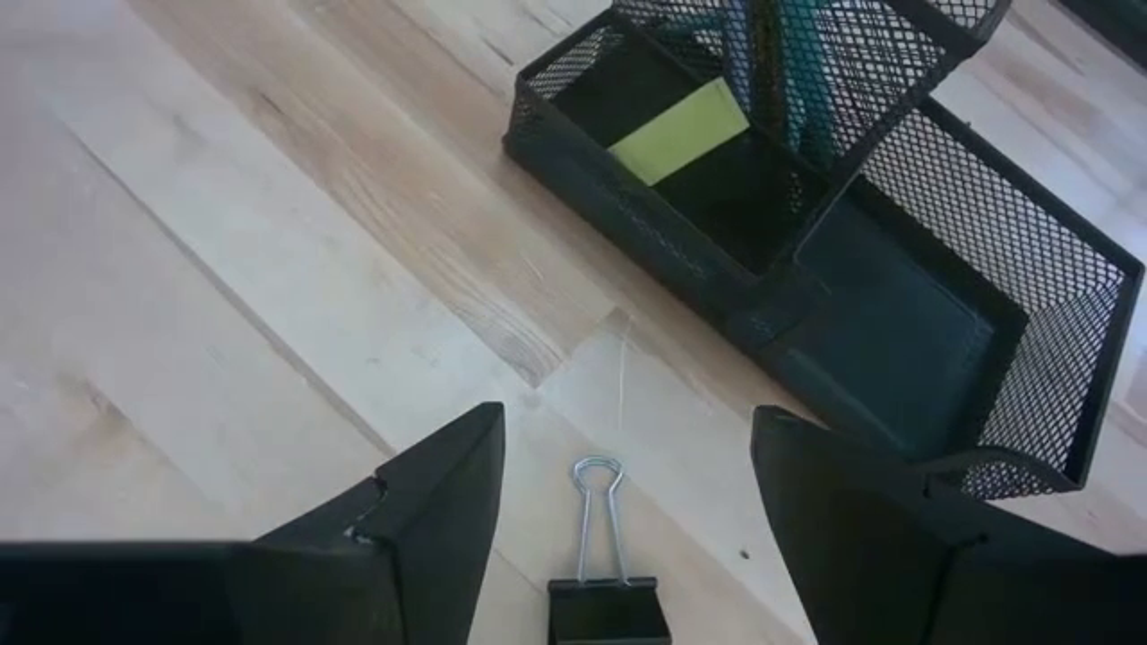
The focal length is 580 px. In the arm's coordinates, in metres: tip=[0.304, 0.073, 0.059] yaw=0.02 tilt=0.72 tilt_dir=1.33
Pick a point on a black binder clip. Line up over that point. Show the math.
Black binder clip: at (599, 583)
Going straight down, the gripper lands at: (550, 465)
Gap right in the picture ≈ 0.014 m
Gap up in the picture ≈ -0.034 m
Picture right, in the arm's axes = (cos(yaw), sin(yaw)) = (cos(0.02), sin(0.02)) = (1.000, 0.020)
Picture up, in the arm's axes = (-sin(yaw), cos(yaw)) = (-0.020, 1.000)
Move = gap right × picture right + gap up × picture up = 0.014 × (1.000, 0.020) + (-0.034) × (-0.020, 1.000) = (0.015, -0.034) m
Goal = tip + move = (0.304, 0.073) + (0.015, -0.034) = (0.319, 0.039) m
Distance to move = √(0.015² + (-0.034)²) = 0.037 m
Lined up to begin with (within 0.02 m)? 0.037 ≥ 0.02, so no
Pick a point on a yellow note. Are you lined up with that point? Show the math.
Yellow note: at (678, 131)
Going straight down, the gripper lands at: (550, 465)
Gap right in the picture ≈ 0.039 m
Gap up in the picture ≈ 0.116 m
Picture right, in the arm's axes = (cos(yaw), sin(yaw)) = (cos(0.02), sin(0.02)) = (1.000, 0.020)
Picture up, in the arm's axes = (-sin(yaw), cos(yaw)) = (-0.020, 1.000)
Move = gap right × picture right + gap up × picture up = 0.039 × (1.000, 0.020) + 0.116 × (-0.020, 1.000) = (0.037, 0.117) m
Goal = tip + move = (0.304, 0.073) + (0.037, 0.117) = (0.341, 0.190) m
Distance to move = √(0.037² + 0.117²) = 0.123 m
Lined up (within 0.02 m)? 0.123 ≥ 0.02, so no
